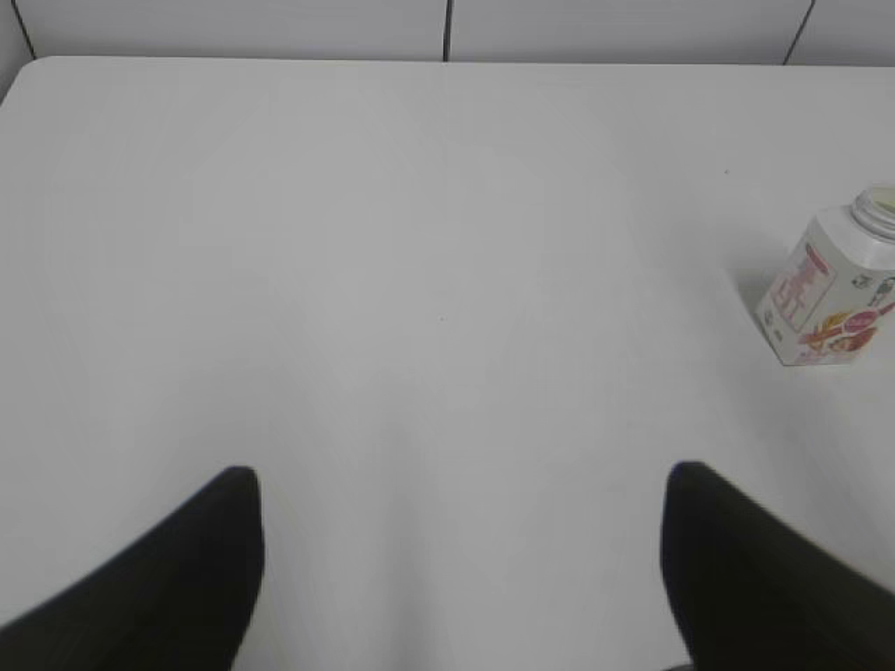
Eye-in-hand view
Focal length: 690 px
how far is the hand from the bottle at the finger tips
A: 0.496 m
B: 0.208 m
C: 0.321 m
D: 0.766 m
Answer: C: 0.321 m
